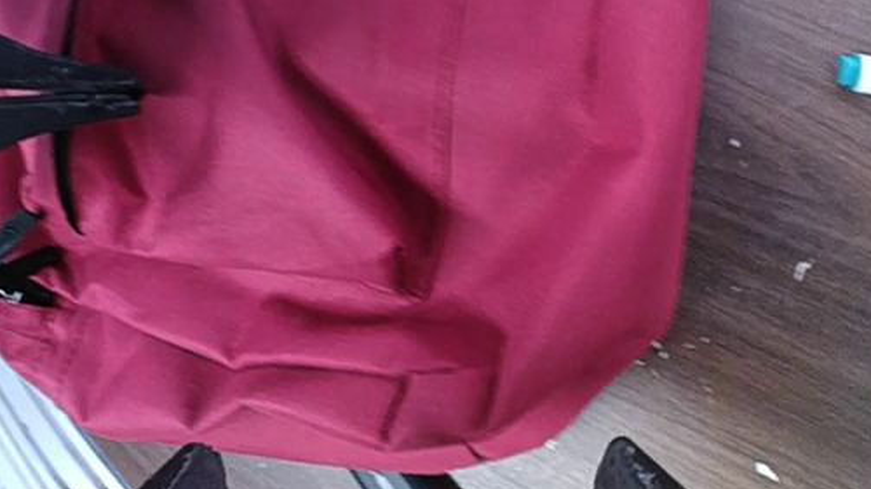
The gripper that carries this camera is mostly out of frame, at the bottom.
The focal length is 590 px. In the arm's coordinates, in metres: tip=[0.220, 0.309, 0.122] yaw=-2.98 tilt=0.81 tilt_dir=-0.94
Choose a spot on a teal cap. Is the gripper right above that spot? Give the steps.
Teal cap: pixel (850, 63)
Where the gripper would land: (469, 442)
Error right in the image ~ 0.120 m
Error up in the image ~ 0.099 m
Image right, in the arm's axes = (cos(yaw), sin(yaw)) = (cos(-2.98), sin(-2.98)) = (-0.987, -0.161)
Image up, in the arm's axes = (-sin(yaw), cos(yaw)) = (0.161, -0.987)
Move = error right * image right + error up * image up = 0.120 * (-0.987, -0.161) + 0.099 * (0.161, -0.987) = (-0.103, -0.117) m
New position = tip + move = (0.220, 0.309) + (-0.103, -0.117) = (0.117, 0.192) m
Distance to move = sqrt((-0.103)**2 + (-0.117)**2) = 0.156 m
Lined up (within 0.02 m)? 0.156 >= 0.02, so no
